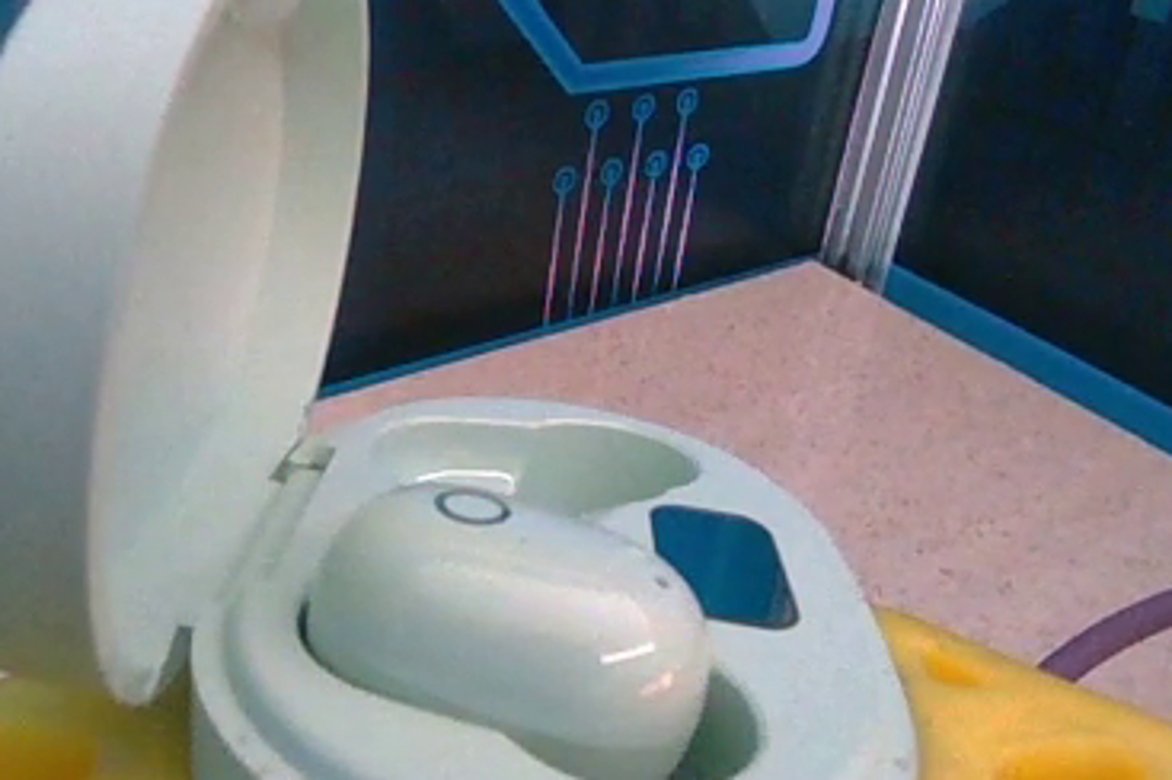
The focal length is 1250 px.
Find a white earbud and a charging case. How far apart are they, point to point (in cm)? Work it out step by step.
White earbud: pixel (471, 605), depth ≈ 6.0 cm
Charging case: pixel (142, 557), depth ≈ 6.5 cm
Offset in the image plane ≈ 1.8 cm
Depth offset = 6.5 - 6.0 = 0.5 cm
Distance = √(offset in the image plane² + depth offset²) = √(1.8² + 0.5²) = 1.9 cm
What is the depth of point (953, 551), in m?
0.595
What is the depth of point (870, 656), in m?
0.068
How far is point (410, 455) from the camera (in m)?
0.094
